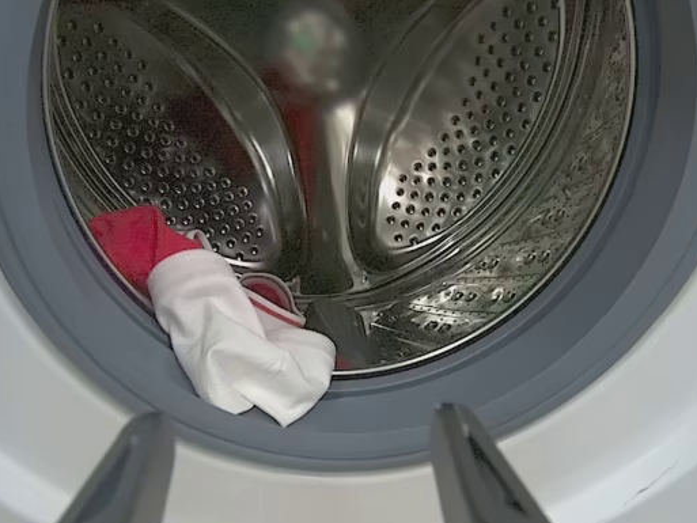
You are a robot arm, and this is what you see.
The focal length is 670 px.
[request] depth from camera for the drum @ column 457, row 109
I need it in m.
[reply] 0.591 m
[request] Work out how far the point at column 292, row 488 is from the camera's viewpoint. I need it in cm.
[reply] 35.4 cm
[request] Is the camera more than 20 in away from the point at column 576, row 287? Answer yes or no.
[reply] no
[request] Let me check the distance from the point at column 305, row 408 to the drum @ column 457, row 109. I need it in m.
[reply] 0.335 m
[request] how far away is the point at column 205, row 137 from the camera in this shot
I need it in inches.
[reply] 23.0 in
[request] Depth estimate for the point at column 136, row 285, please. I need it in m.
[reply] 0.372 m
